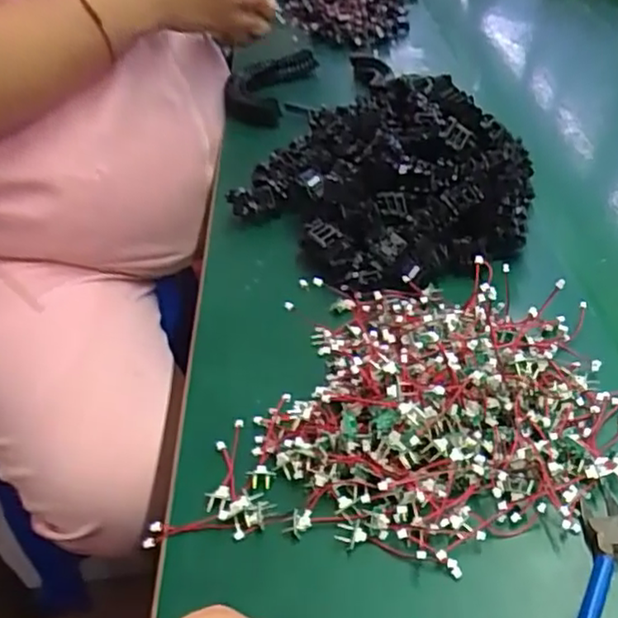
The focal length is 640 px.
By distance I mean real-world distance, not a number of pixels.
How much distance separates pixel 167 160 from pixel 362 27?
44.4 centimetres

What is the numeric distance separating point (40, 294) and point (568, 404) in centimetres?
51.8

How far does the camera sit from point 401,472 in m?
0.34

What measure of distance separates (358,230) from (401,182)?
58 millimetres

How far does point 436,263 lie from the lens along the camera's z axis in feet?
1.62

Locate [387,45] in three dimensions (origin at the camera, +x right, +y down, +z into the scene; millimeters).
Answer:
(116, -356, 927)

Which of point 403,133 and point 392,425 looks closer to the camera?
point 392,425

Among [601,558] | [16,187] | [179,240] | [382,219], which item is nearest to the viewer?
[601,558]

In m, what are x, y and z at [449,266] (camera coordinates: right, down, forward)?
(0.111, -0.032, 0.497)

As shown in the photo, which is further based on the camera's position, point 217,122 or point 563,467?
point 217,122

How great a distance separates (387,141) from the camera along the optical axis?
0.51m

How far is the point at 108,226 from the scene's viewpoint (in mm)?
694

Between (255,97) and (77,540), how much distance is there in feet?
1.59

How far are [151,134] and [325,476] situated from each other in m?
0.47

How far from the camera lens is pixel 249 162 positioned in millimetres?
806

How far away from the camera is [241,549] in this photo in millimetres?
351

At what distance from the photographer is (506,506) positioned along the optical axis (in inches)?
12.86

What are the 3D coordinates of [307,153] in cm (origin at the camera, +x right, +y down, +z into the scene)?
(0.5, -14.1, 63.0)

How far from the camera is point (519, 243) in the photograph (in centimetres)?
51.5

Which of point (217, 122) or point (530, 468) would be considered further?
point (217, 122)

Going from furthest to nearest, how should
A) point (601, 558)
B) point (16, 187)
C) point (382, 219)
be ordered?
point (16, 187) → point (382, 219) → point (601, 558)

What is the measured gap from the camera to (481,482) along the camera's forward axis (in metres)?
0.34

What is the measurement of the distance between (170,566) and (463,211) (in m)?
0.33
